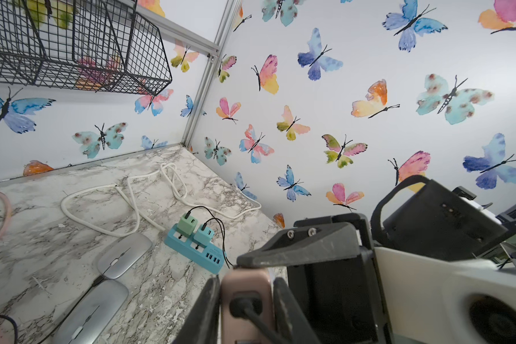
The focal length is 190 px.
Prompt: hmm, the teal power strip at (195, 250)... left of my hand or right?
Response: left

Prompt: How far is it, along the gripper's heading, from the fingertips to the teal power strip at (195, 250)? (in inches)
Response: ~11.4 inches

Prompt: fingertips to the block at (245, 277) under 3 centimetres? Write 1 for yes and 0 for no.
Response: 1

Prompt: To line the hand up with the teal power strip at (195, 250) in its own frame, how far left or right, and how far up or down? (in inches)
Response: 4.7 inches to the left, 11.3 inches down

